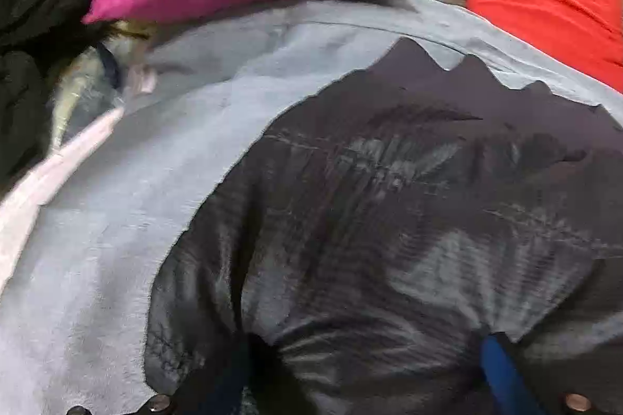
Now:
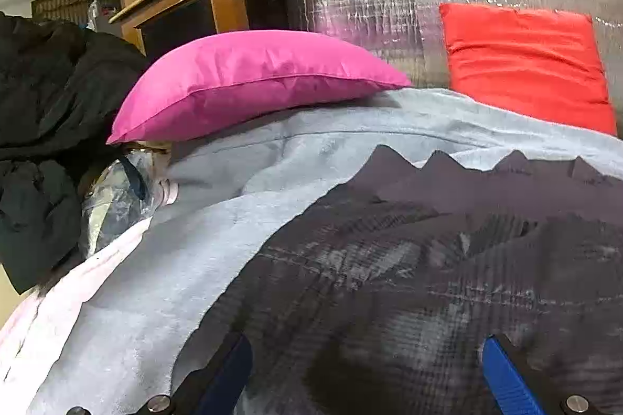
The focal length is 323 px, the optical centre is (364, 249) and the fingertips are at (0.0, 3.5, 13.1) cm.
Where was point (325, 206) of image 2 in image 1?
[346, 88]
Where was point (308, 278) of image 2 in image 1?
[339, 170]
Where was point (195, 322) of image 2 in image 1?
[180, 221]
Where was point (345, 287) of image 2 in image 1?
[386, 185]
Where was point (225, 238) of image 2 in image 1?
[210, 124]
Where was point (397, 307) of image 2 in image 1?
[451, 220]
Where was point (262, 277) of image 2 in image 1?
[275, 168]
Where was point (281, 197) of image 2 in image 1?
[280, 84]
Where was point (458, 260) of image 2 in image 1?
[509, 171]
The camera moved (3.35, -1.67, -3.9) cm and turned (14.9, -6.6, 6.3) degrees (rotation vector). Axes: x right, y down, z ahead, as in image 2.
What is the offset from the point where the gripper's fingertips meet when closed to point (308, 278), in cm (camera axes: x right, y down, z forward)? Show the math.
Match in image 1: (339, 170)
Lens distortion: small
With the camera's turn undone = (339, 170) rotated by (-14.9, 6.6, -6.3) degrees = (373, 257)
Parallax in x = 373 - 308 = 65 px
Pixels from centre = 373 - 364 = 9 px
Depth = (focal length * move right - pixels from centre * move ahead) / parallax = (323 * 3.35 - 9 * (-3.9)) / 65 = (1082.05 - (-35.1)) / 65 = 1117.15 / 65 = 17.2 cm
Right of the camera = (x - centre x) * depth / focal length = (308 - 364) * 17.2 / 323 = -3.0 cm
Down from the camera = (y - centre y) * depth / focal length = (278 - 249) * 17.2 / 323 = 1.5 cm
Offset = (right, down, depth) - fingertips = (-3.0, 1.5, 17.2) - (0.0, 3.5, 13.1) = (-3.0, -2.0, 4.1) cm
Between the fingers? no
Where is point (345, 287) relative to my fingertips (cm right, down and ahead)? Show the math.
Match in image 1: (386, 185)
Lens distortion: small
With the camera's turn undone = (386, 185) rotated by (-14.9, 6.6, -6.3) degrees = (421, 265)
Parallax in x = 421 - 345 = 76 px
Pixels from centre = 421 - 364 = 57 px
Depth = (focal length * move right - pixels from centre * move ahead) / parallax = (323 * 3.35 - 57 * (-3.9)) / 76 = (1082.05 - (-222.3)) / 76 = 1304.35 / 76 = 17.2 cm
Right of the camera = (x - centre x) * depth / focal length = (345 - 364) * 17.2 / 323 = -1.0 cm
Down from the camera = (y - centre y) * depth / focal length = (287 - 249) * 17.2 / 323 = 2.0 cm
Offset = (right, down, depth) - fingertips = (-1.0, 2.0, 17.2) - (0.0, 3.5, 13.1) = (-1.0, -1.5, 4.1) cm
Between the fingers? no
